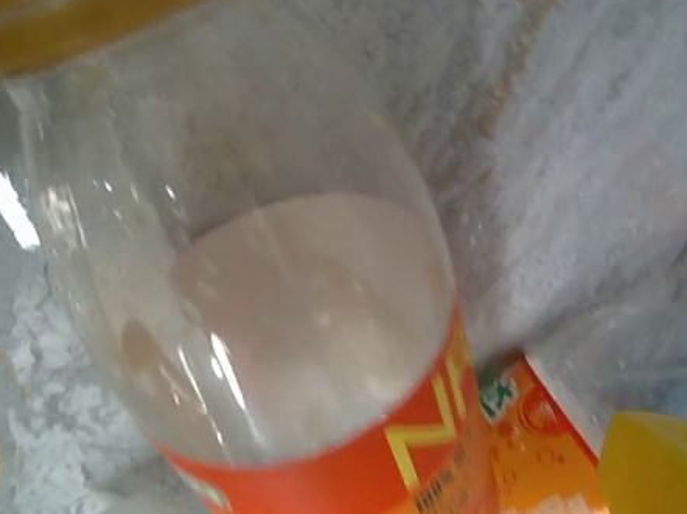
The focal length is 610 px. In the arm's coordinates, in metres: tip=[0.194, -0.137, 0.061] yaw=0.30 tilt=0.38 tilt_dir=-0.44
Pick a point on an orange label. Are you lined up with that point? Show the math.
Orange label: at (392, 510)
Going straight down, the gripper lands at: (295, 445)
Gap right in the picture: about 0.013 m
Gap up in the picture: about -0.008 m
Picture right, in the arm's axes = (cos(yaw), sin(yaw)) = (cos(0.30), sin(0.30)) = (0.955, 0.296)
Picture up, in the arm's axes = (-sin(yaw), cos(yaw)) = (-0.296, 0.955)
Move = gap right * picture right + gap up * picture up = 0.013 * (0.955, 0.296) + (-0.008) * (-0.296, 0.955) = (0.015, -0.004) m
New position = tip + move = (0.194, -0.137) + (0.015, -0.004) = (0.209, -0.141) m
Length of the move = sqrt(0.015^2 + (-0.004)^2) = 0.016 m
Lined up (within 0.02 m)? 0.016 < 0.02, so yes
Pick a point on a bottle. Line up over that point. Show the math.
Bottle: at (282, 387)
Going straight down, the gripper lands at: (295, 445)
Gap right in the picture: about -0.003 m
Gap up in the picture: about 0.021 m
Picture right, in the arm's axes = (cos(yaw), sin(yaw)) = (cos(0.30), sin(0.30)) = (0.955, 0.296)
Picture up, in the arm's axes = (-sin(yaw), cos(yaw)) = (-0.296, 0.955)
Move = gap right * picture right + gap up * picture up = -0.003 * (0.955, 0.296) + 0.021 * (-0.296, 0.955) = (-0.009, 0.019) m
New position = tip + move = (0.194, -0.137) + (-0.009, 0.019) = (0.185, -0.118) m
Length of the move = sqrt((-0.009)^2 + 0.019^2) = 0.021 m
Lined up before the move (within 0.02 m)? 0.021 >= 0.02, so no
